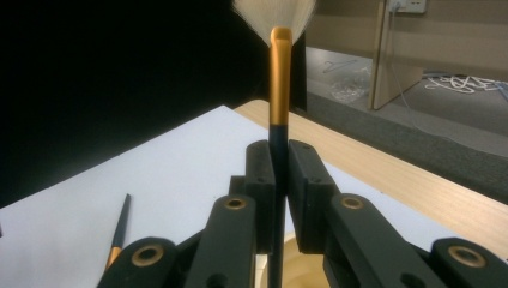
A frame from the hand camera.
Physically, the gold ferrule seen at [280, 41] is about 3.2 cm in length.
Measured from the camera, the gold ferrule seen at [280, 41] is 8.5 cm away.
